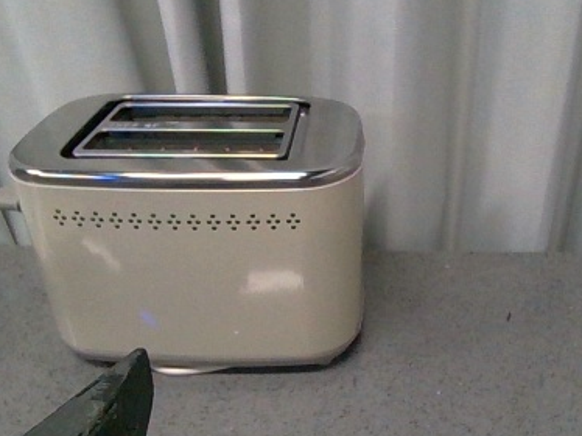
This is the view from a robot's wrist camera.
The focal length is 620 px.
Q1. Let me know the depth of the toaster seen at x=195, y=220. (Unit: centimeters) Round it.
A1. The distance between the lens and the toaster seen at x=195, y=220 is 42cm.

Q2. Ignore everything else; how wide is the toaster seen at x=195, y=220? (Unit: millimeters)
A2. The real-world width of the toaster seen at x=195, y=220 is close to 235mm.

